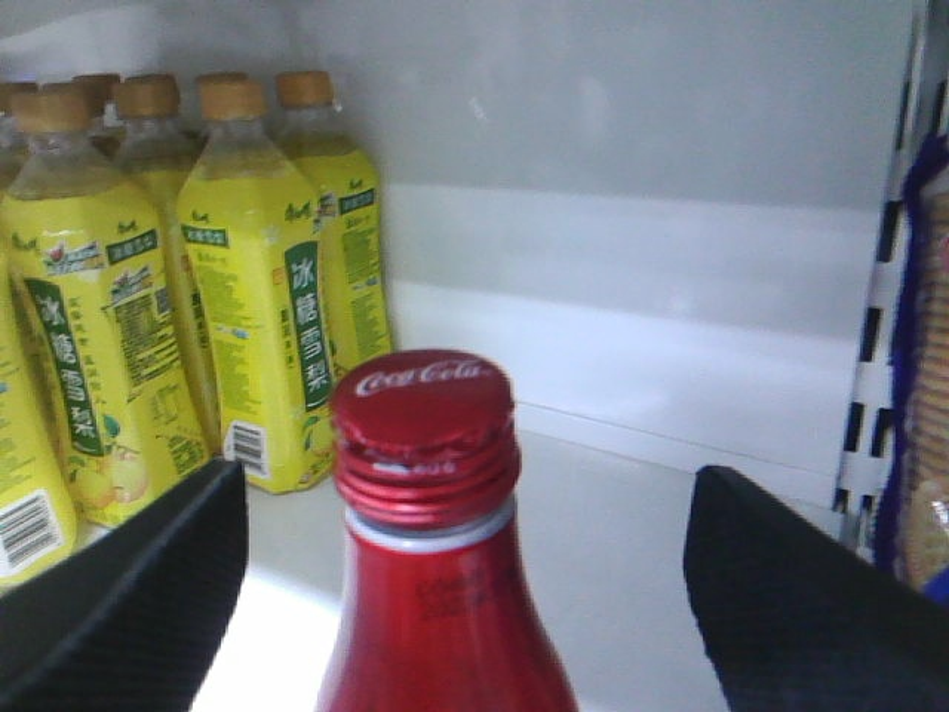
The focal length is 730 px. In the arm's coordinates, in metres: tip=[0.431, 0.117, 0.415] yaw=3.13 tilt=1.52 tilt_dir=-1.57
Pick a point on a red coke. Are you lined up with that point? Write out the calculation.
Red coke: pixel (442, 634)
Spot straight below the gripper: (471, 514)
Offset right in the picture ≈ -0.005 m
Offset up in the picture ≈ -0.018 m
Picture right, in the arm's axes = (cos(yaw), sin(yaw)) = (cos(3.13), sin(3.13)) = (-1.000, 0.012)
Picture up, in the arm's axes = (-sin(yaw), cos(yaw)) = (-0.012, -1.000)
Move = offset right × picture right + offset up × picture up = -0.005 × (-1.000, 0.012) + (-0.018) × (-0.012, -1.000) = (0.005, 0.018) m
Target = tip + move = (0.431, 0.117) + (0.005, 0.018) = (0.436, 0.135) m
Length of the move = √(0.005² + 0.018²) = 0.019 m
Lined up (within 0.02 m)? 0.019 < 0.02, so yes
